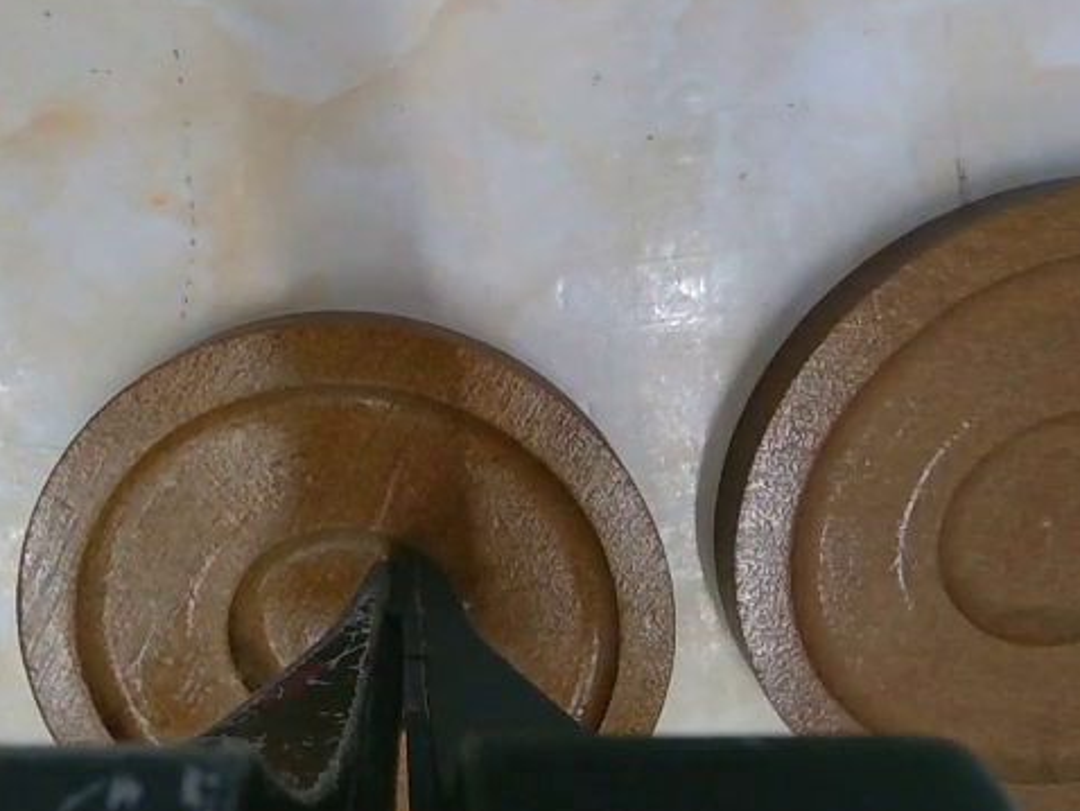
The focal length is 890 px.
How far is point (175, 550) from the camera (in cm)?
14.7
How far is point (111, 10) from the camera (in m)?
0.13
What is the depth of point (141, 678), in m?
0.15
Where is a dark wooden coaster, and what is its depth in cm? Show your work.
Pixel: (206, 527)
Edges: (28, 533), (649, 519)
Apparent span = sqrt((649 - 28)^2 + (533 - 519)^2) = 621 px
Physical span: about 10.1 cm
Distance = focal length * physical span / apparent span = 890 * 10.1 / 621 = 14.5 cm
